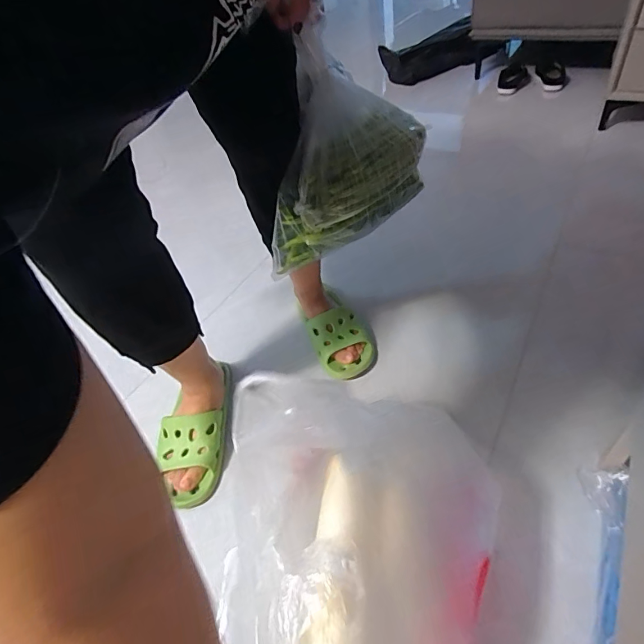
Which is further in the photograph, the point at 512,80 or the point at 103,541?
the point at 512,80

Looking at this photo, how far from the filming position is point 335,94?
48.2 centimetres

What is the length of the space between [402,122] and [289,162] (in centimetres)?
16.8

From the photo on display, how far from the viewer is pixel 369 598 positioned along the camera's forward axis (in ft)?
1.499

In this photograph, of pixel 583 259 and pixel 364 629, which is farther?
pixel 583 259

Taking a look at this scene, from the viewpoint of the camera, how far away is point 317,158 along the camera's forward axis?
0.495 meters

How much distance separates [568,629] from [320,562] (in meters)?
0.289

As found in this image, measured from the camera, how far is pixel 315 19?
0.447 m

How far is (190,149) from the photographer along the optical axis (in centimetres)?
97.0

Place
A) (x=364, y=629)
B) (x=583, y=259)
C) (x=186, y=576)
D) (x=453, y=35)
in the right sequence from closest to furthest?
(x=186, y=576)
(x=364, y=629)
(x=583, y=259)
(x=453, y=35)

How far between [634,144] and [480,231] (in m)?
0.551

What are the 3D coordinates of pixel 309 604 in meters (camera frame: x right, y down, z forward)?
(-0.010, 0.279, 0.443)

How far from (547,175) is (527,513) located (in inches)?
49.64

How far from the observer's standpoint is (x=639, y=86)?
3.412ft

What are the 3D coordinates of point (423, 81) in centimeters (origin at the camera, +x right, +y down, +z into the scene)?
(44.7, -106.2, 168.1)

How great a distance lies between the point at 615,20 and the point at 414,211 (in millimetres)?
950

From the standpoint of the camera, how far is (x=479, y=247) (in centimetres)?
151.0

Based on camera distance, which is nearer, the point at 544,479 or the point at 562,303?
the point at 544,479

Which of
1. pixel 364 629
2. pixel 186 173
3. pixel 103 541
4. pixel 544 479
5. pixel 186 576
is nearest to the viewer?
pixel 103 541

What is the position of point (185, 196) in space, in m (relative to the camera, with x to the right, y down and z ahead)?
(-0.317, -0.300, 0.961)

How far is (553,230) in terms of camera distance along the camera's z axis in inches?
53.00

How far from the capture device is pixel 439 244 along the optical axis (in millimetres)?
1587

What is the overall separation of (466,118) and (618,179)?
65.0 cm
